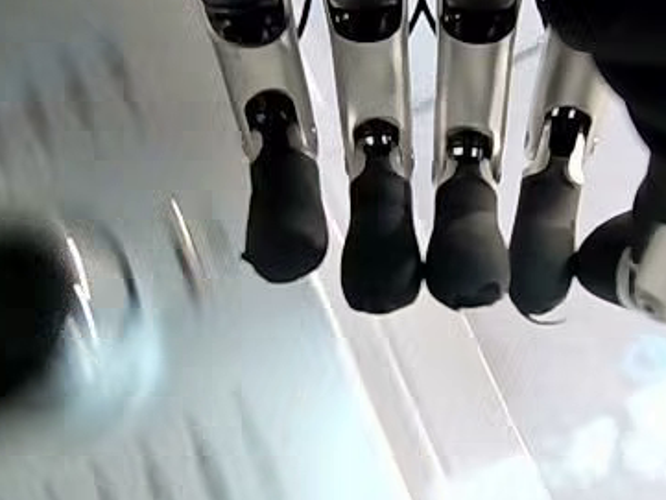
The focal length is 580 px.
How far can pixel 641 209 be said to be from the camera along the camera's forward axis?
0.265 ft

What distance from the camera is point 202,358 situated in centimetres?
15.7

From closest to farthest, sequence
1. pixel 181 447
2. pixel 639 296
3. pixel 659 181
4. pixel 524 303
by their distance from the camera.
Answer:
pixel 659 181, pixel 639 296, pixel 524 303, pixel 181 447

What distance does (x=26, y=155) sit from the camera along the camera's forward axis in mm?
178

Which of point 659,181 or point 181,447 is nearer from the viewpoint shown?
point 659,181

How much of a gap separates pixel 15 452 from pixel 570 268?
0.15 metres

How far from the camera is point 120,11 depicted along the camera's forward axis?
17.8cm

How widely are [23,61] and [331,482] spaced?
0.484 feet

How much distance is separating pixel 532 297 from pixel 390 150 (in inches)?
1.85

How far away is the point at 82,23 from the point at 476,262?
14.0 centimetres

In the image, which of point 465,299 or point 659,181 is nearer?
point 659,181

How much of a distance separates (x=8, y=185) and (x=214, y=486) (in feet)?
0.33

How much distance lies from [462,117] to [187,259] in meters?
0.08

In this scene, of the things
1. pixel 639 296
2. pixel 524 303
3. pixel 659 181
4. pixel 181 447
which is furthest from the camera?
pixel 181 447

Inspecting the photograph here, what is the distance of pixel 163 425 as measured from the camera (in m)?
0.16

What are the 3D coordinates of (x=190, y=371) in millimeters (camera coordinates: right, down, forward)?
(-35, 31, 157)

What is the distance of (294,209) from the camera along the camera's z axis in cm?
12.4

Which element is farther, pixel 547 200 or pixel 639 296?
pixel 547 200

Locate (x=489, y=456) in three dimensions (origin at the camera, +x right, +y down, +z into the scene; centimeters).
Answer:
(4.8, 6.3, 17.5)

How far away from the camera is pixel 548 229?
0.12 metres

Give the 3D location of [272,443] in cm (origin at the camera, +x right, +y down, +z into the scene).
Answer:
(-1.4, 4.8, 15.0)

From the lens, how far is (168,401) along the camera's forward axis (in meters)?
0.16

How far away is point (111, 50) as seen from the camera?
0.18 m
